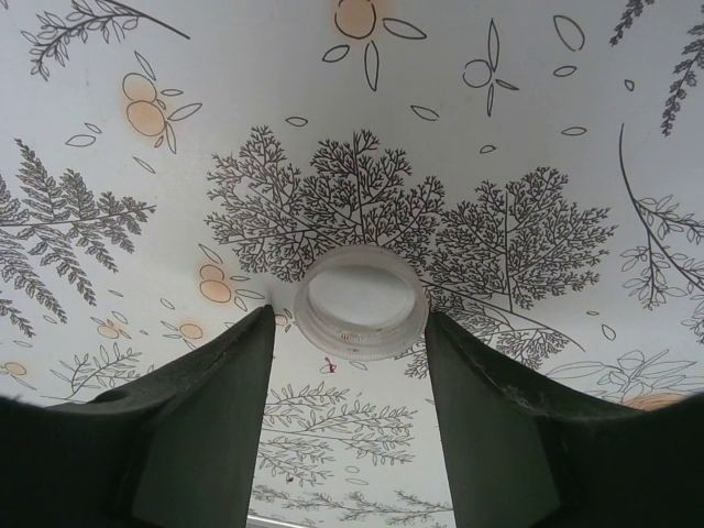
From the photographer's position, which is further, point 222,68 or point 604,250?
point 604,250

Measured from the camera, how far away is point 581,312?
0.468 feet

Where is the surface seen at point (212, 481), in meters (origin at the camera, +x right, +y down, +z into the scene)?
(-0.028, 0.043, 0.085)

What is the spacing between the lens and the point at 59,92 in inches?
4.47

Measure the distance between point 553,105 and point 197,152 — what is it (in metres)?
0.094

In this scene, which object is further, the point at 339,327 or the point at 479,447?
the point at 339,327

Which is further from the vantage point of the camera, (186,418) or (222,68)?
(222,68)

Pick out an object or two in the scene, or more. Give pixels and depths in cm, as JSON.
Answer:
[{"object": "small round white plastic cap", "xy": [360, 300], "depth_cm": 14.5}, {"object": "matte floral cloth", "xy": [330, 111], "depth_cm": 11.1}]

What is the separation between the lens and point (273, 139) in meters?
0.117

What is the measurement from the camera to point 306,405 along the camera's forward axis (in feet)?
0.600

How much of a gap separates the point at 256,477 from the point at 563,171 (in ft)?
0.662

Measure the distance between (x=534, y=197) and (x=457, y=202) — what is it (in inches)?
0.83

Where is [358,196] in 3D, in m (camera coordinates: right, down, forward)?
(0.001, -0.019, 0.125)

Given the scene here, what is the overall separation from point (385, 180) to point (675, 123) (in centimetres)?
7.3

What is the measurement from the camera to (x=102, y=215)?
13.5 cm

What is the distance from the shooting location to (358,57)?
10.3 cm

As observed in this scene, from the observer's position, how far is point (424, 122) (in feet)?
0.364

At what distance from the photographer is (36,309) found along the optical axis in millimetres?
162
